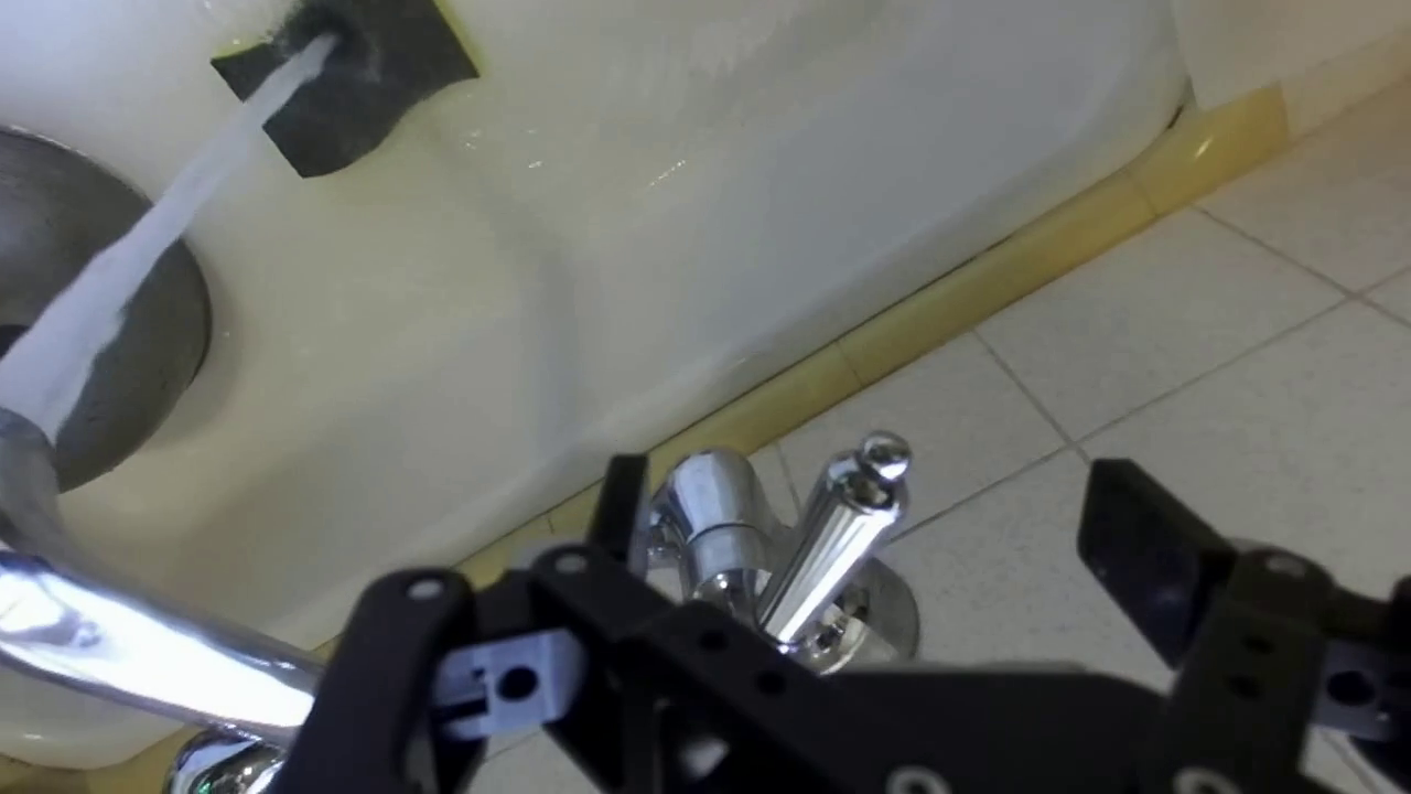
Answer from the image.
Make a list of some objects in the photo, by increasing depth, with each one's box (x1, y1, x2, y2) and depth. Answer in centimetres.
- chrome faucet handle: [756, 431, 912, 647]; 17.4 cm
- chrome faucet: [0, 409, 918, 794]; 18.4 cm
- black sponge: [212, 0, 478, 178]; 42.3 cm
- white sink: [0, 0, 1184, 768]; 50.9 cm

